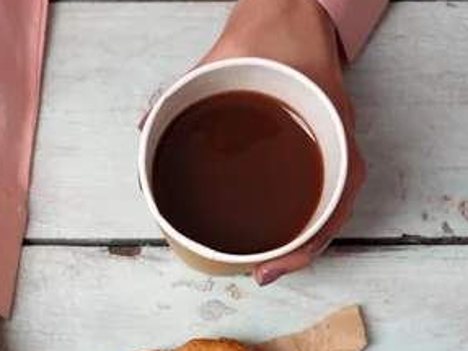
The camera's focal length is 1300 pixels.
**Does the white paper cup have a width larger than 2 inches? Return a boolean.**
true

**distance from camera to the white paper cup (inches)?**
23.0 inches

